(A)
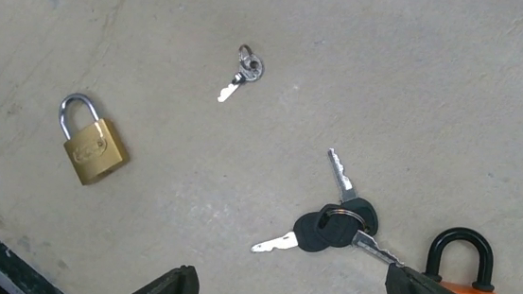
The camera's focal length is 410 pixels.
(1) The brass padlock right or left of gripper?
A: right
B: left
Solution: B
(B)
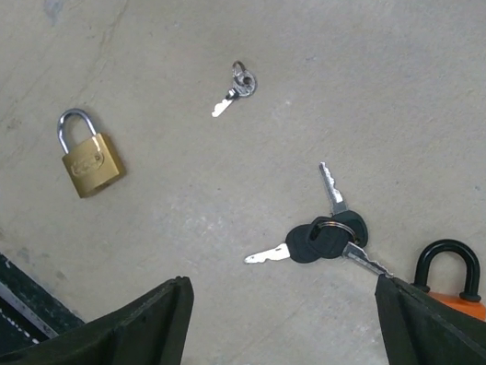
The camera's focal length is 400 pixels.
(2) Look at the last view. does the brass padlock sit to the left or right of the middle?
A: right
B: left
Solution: B
